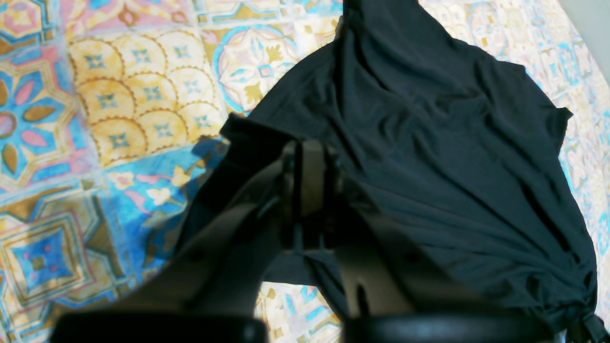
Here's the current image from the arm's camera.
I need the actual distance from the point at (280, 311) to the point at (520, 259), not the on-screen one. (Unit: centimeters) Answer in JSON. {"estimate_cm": 31.6}
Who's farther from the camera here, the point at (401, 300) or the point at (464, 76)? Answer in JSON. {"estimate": "point at (464, 76)"}
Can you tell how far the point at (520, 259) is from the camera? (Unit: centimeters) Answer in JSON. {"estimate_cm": 32.9}
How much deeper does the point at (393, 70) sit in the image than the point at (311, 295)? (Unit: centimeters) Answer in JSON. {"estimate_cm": 5.5}
